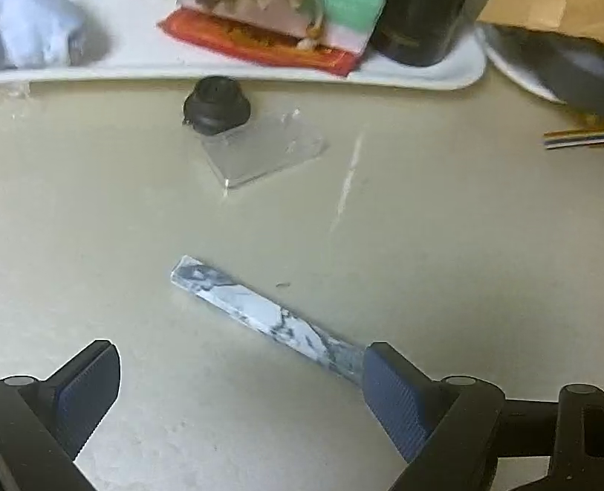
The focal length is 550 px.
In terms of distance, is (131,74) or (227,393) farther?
(131,74)

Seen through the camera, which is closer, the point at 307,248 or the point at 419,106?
the point at 307,248

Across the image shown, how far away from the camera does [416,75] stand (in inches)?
14.90

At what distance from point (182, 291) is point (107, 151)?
0.334ft

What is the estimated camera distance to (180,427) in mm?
233

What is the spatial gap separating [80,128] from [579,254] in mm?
327

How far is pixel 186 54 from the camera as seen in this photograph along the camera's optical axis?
1.160 ft

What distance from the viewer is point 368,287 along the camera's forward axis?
0.952 ft

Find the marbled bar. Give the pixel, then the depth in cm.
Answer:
(268,318), 25.9 cm

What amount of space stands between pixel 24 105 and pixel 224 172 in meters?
0.14

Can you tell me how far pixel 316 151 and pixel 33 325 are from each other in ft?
0.62

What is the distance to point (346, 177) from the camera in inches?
12.85

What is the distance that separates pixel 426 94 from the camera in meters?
0.38

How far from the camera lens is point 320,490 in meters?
0.23

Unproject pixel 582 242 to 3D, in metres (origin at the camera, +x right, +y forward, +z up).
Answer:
(0.188, 0.336, 0.001)

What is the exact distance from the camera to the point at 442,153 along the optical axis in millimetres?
354

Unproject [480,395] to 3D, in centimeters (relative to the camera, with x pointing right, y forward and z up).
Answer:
(3.4, 9.7, -2.8)

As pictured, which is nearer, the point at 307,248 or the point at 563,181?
the point at 307,248
